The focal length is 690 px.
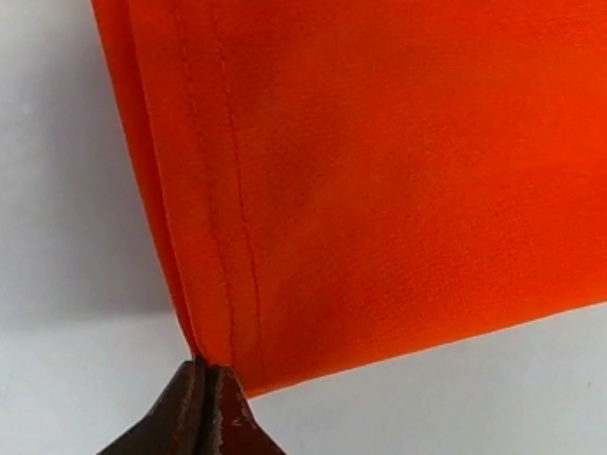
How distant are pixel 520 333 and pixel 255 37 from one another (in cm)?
10.9

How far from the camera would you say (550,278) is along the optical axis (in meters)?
0.174

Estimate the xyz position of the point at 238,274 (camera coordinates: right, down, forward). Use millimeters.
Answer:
(-15, 11, 153)

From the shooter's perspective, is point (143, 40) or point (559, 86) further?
point (559, 86)

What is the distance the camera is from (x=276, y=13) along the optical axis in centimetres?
13.4

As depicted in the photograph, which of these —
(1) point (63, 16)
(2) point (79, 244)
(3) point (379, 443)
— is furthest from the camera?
(3) point (379, 443)

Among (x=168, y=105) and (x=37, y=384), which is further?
(x=37, y=384)

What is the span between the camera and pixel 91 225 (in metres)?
0.146

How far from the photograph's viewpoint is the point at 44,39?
126 millimetres

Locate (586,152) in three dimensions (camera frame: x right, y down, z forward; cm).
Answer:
(6.4, -1.7, 16.3)

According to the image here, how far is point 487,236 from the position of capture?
16.5 centimetres

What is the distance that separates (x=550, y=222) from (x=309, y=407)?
0.255 ft

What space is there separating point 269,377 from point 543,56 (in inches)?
3.71

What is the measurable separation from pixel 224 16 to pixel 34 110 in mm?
41

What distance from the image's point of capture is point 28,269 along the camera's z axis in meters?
0.148

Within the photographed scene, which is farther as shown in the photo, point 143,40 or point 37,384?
point 37,384

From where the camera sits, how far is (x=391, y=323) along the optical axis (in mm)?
168

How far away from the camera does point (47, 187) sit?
14.0 cm

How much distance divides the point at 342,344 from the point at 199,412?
6.5 cm

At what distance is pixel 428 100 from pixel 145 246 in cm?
6.8

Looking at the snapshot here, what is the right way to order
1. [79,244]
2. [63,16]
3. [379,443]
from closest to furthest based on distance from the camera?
1. [63,16]
2. [79,244]
3. [379,443]

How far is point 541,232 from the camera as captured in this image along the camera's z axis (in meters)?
0.169

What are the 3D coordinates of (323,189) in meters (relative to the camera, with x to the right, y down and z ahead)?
(0.004, -0.008, 0.150)
